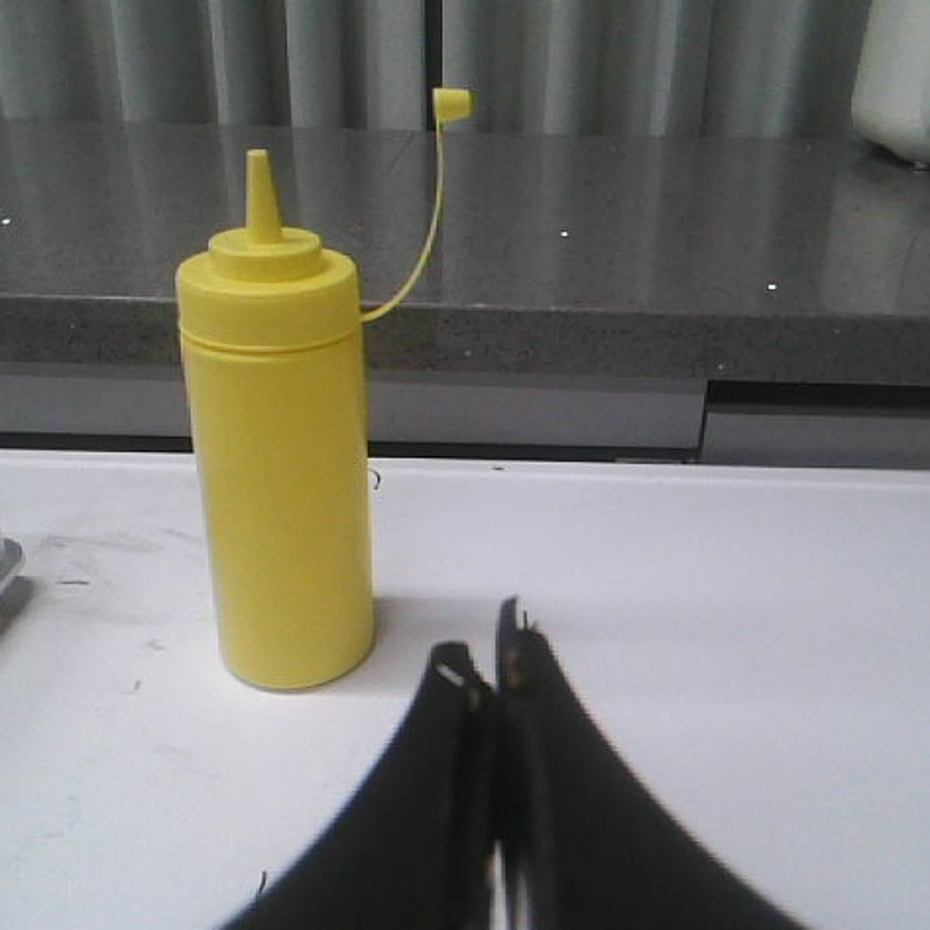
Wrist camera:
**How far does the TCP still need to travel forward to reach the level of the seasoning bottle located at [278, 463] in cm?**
20.7 cm

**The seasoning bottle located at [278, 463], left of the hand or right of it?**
left

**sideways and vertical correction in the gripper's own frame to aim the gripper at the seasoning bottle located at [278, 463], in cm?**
7.1 cm to the left, 4.9 cm down

